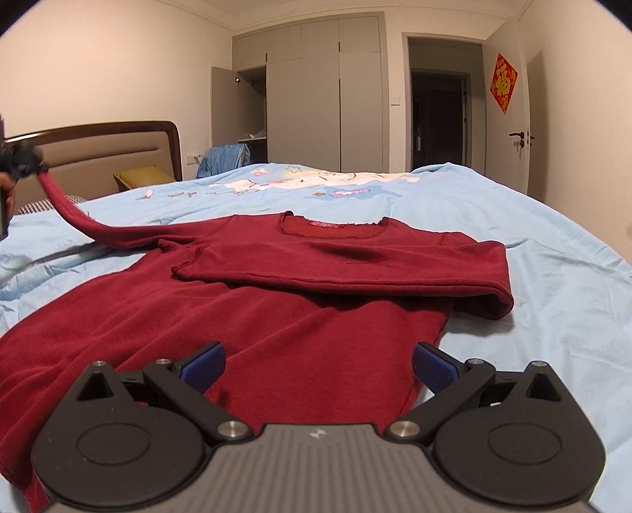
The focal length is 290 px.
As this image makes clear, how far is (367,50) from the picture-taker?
246.2 cm

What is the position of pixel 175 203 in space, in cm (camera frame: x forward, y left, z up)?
(96.2, 51.9, 24.6)

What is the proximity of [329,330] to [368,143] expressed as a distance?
301.4cm

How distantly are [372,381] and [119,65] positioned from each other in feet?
9.497

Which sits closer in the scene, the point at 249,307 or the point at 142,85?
the point at 249,307

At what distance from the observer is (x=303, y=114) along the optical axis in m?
2.945

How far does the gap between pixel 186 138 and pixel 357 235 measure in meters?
2.936

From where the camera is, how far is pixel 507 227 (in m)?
0.444

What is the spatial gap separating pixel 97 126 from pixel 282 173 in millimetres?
1429

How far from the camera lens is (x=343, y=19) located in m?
2.376

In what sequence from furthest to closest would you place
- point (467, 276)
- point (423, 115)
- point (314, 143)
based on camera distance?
point (423, 115), point (314, 143), point (467, 276)

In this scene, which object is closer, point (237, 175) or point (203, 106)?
point (237, 175)

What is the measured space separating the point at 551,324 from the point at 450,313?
0.342 feet

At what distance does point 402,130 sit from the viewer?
2.687 m

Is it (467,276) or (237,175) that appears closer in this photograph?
(467,276)

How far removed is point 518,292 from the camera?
262 mm

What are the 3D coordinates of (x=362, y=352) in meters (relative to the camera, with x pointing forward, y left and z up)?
(0.192, -0.030, -0.056)

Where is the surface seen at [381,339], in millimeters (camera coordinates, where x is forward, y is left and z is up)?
(197, -44, -48)

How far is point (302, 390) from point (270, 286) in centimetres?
12.1

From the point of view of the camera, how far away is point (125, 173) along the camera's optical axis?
167.0 cm

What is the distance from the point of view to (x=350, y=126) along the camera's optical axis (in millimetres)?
2838

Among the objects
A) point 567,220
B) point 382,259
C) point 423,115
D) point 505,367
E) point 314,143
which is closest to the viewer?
point 505,367

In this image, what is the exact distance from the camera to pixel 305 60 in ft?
8.868
